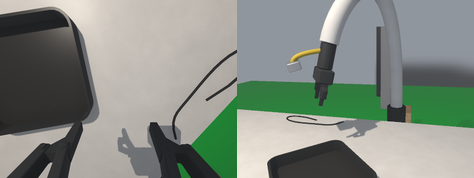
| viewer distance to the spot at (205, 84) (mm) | 266 |
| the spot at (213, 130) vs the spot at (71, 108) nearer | spot at (71, 108) |
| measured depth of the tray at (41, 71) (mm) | 239 |
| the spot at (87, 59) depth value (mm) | 242 |
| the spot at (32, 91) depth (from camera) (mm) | 247 |
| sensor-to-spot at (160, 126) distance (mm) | 283 |
